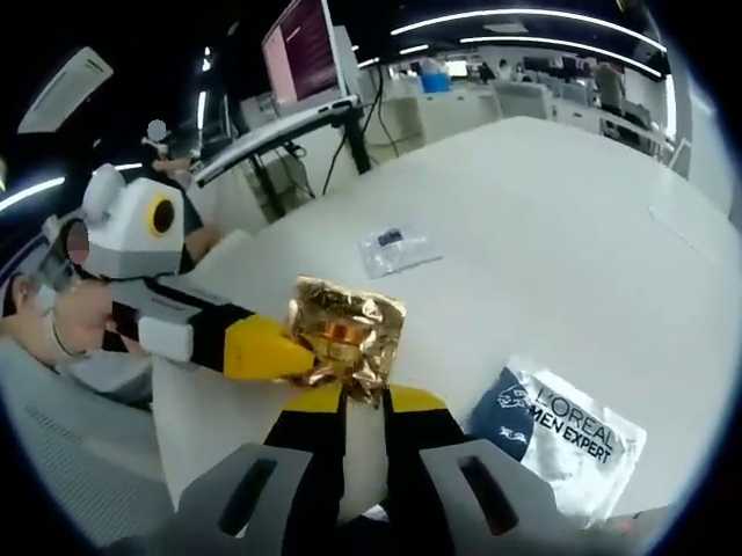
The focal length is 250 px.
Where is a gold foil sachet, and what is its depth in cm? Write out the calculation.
Location: (351, 329)
Edge pixels: (288, 326), (394, 354)
Size in pixels = sqrt((394 - 288)^2 + (354 - 326)^2) = 110 px
Real size ≈ 6.0 cm
Distance from the camera = focal length * real size / size in pixels = 250 * 6.0 / 110 = 13.6 cm
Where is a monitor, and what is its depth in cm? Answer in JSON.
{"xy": [313, 86], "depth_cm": 32.7}
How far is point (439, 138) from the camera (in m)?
2.27
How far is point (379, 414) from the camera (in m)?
0.12
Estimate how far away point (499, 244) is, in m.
0.19
